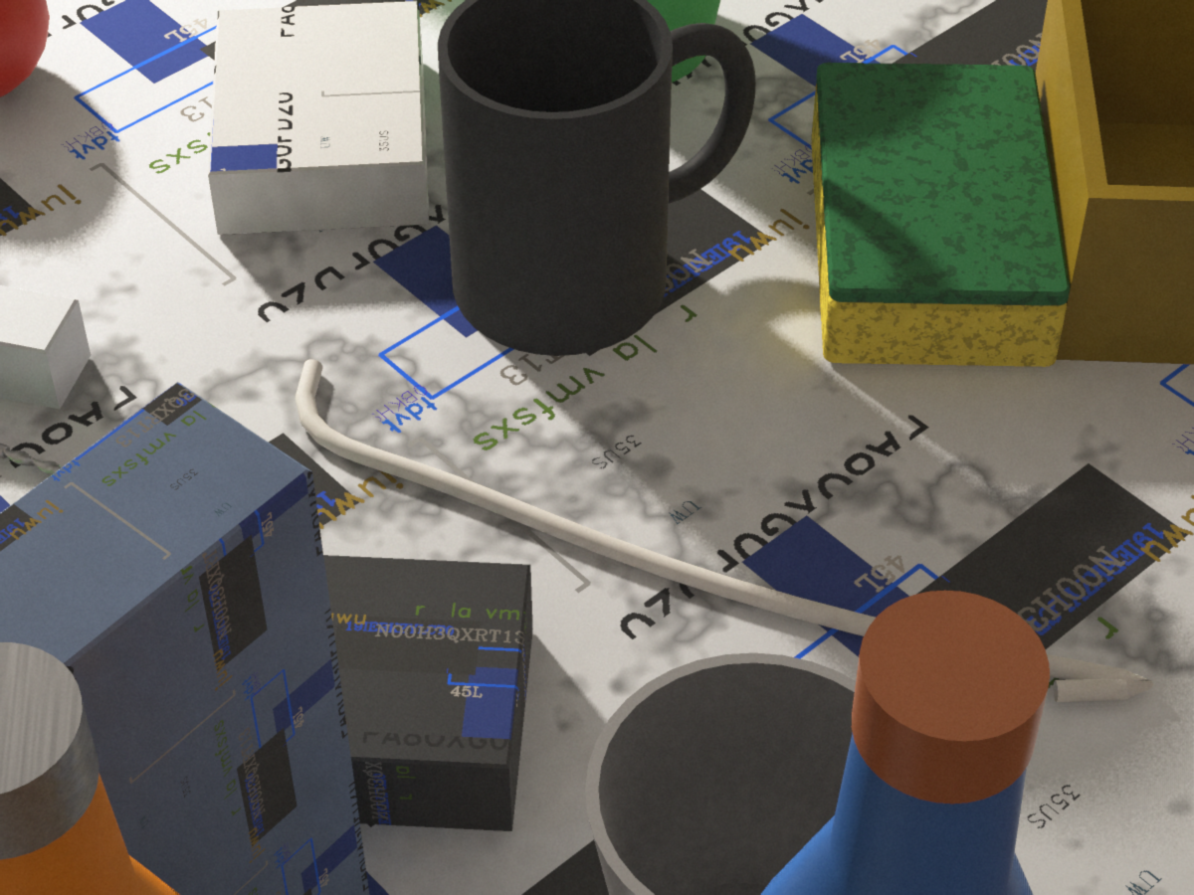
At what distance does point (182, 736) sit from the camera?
0.495m

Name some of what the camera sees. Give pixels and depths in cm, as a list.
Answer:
- sponge (935, 216): 74.1 cm
- mug (570, 177): 69.3 cm

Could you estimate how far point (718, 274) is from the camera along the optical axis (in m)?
0.772

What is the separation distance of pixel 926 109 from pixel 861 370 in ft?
0.319

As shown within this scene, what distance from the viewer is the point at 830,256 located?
2.392ft

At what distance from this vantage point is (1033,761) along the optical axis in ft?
2.100

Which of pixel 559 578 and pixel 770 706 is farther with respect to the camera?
pixel 559 578

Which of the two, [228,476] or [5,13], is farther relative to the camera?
[5,13]

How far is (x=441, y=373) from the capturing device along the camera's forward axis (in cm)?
74.1

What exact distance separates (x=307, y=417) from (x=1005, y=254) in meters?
0.221

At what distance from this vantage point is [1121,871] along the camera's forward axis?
24.26 inches

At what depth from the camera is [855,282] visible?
720 mm

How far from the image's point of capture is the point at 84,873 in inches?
15.04

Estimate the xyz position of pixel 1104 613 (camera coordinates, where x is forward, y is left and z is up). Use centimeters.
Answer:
(67.5, -14.6, -4.8)

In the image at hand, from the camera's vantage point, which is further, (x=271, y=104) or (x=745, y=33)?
(x=745, y=33)

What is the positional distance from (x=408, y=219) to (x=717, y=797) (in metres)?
0.273

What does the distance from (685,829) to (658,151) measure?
220 millimetres

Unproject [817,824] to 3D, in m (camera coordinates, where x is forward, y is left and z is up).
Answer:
(0.587, -0.055, -0.094)
